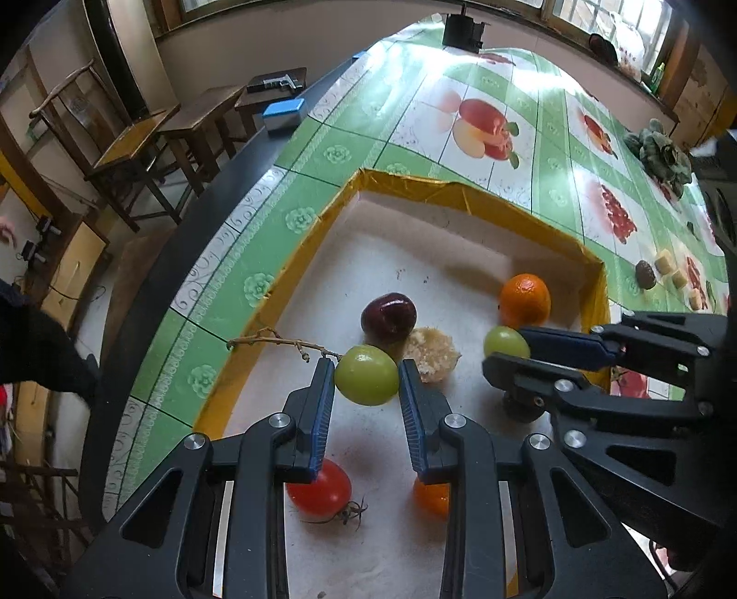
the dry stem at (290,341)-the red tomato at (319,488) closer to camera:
the red tomato
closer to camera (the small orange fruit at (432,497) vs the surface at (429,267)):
the small orange fruit at (432,497)
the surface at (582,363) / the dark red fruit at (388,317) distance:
0.106m
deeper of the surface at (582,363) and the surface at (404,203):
the surface at (404,203)
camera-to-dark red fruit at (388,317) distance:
0.144m
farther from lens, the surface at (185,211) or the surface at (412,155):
the surface at (185,211)
